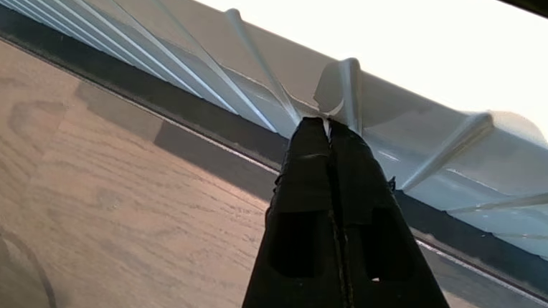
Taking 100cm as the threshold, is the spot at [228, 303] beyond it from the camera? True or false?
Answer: False
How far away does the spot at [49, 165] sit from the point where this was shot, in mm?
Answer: 567mm
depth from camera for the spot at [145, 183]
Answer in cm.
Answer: 54.3cm
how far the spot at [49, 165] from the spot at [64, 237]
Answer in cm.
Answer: 8.9cm
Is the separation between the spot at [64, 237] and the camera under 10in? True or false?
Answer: False
